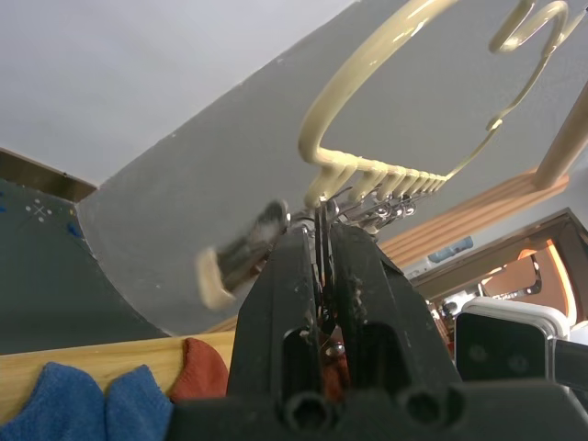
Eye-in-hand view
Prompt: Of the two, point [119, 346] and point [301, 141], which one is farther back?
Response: point [119, 346]

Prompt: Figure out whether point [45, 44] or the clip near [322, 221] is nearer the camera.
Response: clip near [322, 221]

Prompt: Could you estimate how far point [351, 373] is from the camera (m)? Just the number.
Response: 0.068

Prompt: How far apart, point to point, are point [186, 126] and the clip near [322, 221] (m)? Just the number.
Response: 0.971

